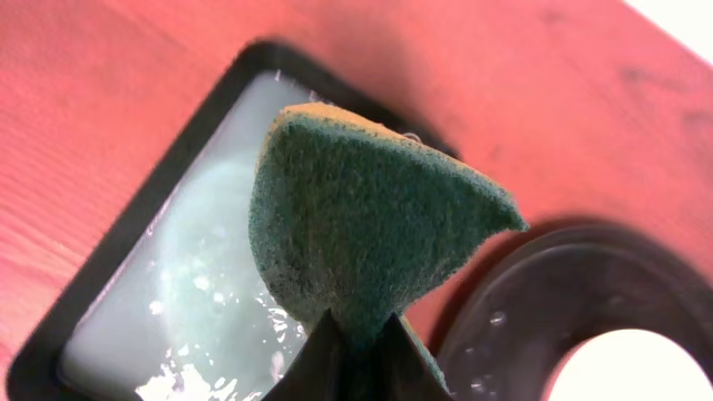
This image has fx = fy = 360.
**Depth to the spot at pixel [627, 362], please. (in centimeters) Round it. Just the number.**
33

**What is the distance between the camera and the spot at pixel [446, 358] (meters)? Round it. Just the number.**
0.29

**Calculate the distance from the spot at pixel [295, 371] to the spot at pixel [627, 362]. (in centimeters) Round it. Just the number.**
39

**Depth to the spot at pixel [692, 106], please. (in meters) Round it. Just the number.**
0.42

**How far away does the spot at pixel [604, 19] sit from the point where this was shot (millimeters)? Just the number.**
412

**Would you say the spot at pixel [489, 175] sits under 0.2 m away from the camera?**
no

